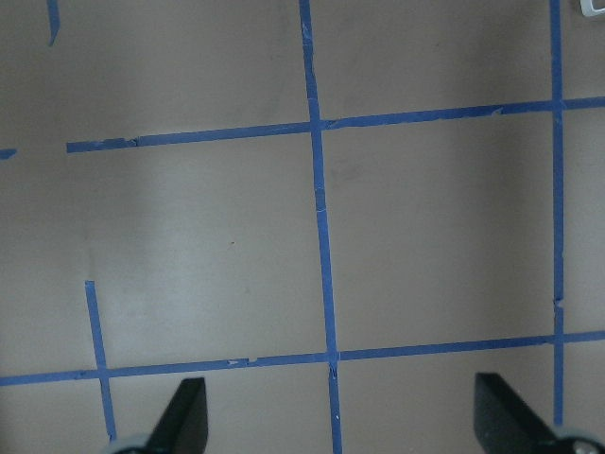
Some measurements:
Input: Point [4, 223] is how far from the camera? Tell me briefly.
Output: About 448 mm.
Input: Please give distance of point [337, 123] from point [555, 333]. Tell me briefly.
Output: ~313 mm
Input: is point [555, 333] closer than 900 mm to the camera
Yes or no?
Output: Yes
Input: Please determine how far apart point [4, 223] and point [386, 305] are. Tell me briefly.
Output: I get 400 mm.
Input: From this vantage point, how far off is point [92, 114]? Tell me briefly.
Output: That's 432 mm.
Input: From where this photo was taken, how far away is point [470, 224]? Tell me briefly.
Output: About 442 mm.
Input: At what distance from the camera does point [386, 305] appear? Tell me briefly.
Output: 455 mm from the camera.
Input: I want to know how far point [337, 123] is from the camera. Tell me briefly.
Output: I'd say 431 mm.
